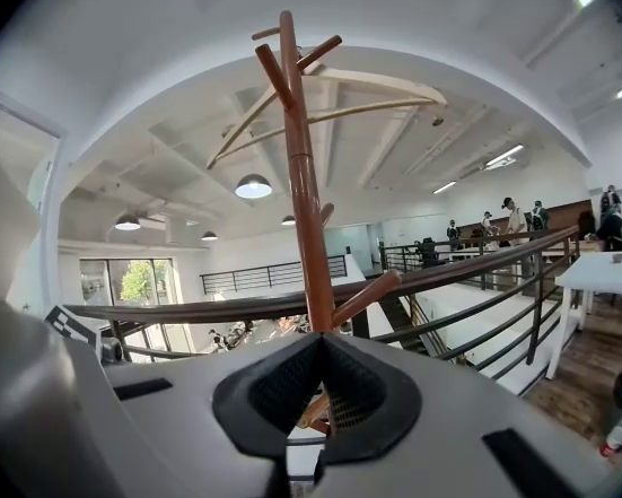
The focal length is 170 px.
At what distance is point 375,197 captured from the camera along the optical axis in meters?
5.82

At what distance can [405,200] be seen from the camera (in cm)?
564.6

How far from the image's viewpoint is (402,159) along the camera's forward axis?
161.32 inches

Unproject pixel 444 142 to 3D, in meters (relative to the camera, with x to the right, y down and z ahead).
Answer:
(3.230, -2.630, 3.073)

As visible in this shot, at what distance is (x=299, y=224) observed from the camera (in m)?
0.19

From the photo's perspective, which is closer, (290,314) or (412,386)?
(412,386)

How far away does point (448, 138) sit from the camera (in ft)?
9.47

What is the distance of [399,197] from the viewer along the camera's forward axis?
5698mm

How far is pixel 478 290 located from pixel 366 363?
3616 millimetres

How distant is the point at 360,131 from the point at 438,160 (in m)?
2.71

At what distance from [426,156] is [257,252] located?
6160 millimetres

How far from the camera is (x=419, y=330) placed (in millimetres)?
583

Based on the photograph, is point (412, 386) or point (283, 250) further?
point (283, 250)

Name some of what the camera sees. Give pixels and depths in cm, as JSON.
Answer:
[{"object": "pole", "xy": [305, 186], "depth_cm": 19.0}]

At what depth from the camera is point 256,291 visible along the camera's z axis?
612.7cm

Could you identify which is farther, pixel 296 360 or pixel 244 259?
pixel 244 259

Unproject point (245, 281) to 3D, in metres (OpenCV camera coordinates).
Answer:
(-2.442, 1.215, 6.121)

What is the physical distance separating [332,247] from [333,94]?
489.8cm
